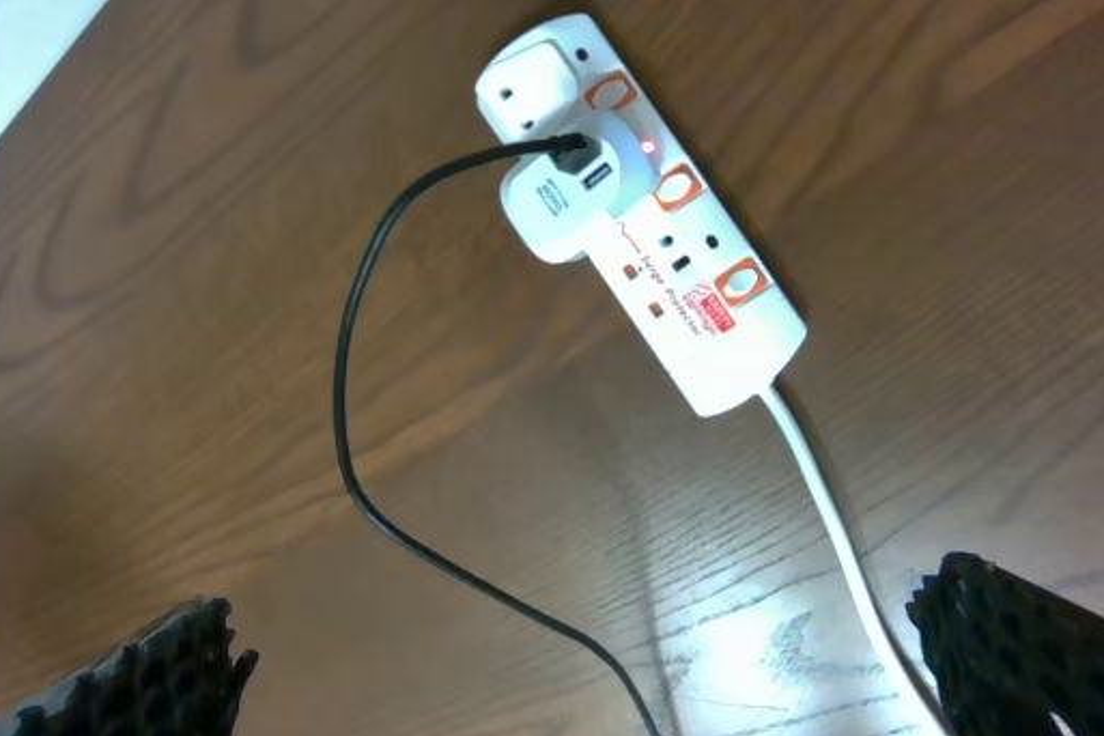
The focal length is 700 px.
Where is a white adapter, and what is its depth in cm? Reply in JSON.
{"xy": [612, 203], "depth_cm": 30.5}
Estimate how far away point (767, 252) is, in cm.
34.5
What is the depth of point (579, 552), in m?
0.402
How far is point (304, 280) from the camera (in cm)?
42.8
